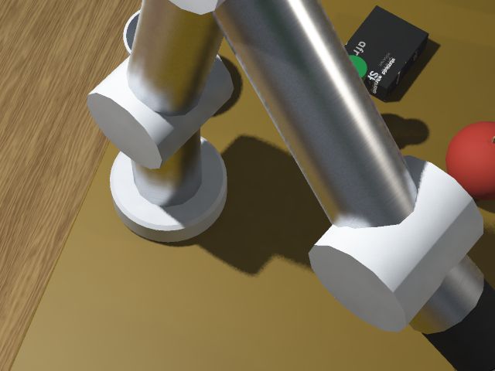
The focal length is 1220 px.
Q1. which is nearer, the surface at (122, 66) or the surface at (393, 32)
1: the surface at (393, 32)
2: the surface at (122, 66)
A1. 2

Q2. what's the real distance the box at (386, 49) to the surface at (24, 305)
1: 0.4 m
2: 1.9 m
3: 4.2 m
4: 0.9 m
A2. 4

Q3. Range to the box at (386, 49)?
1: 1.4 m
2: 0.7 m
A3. 1

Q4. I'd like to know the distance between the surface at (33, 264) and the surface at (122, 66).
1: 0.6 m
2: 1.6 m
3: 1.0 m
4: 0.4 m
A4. 3

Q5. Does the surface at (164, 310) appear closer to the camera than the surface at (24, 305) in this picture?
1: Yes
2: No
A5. 1

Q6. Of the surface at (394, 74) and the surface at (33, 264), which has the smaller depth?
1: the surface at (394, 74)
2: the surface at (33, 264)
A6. 1

